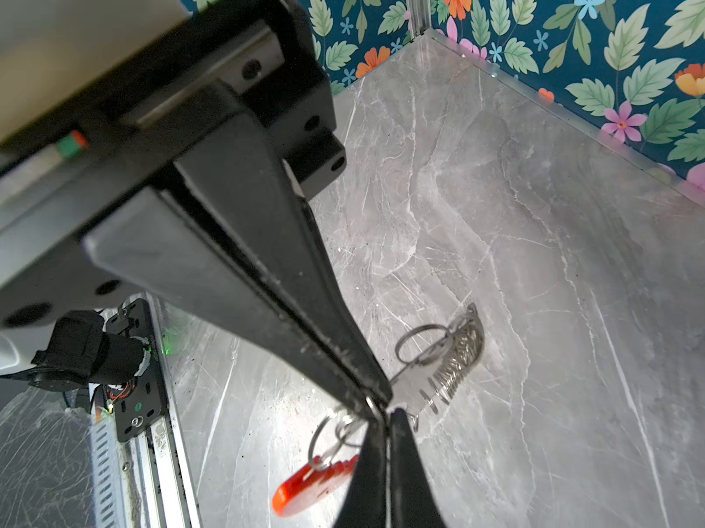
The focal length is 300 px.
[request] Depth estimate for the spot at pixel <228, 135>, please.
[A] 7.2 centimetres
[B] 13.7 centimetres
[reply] [A]
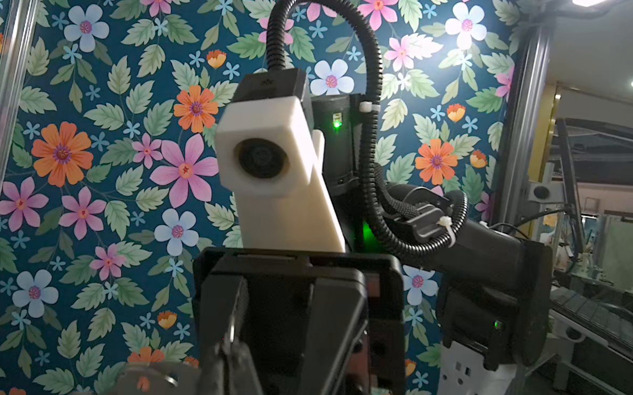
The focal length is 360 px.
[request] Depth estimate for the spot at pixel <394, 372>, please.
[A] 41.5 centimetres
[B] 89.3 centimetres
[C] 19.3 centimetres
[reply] [C]
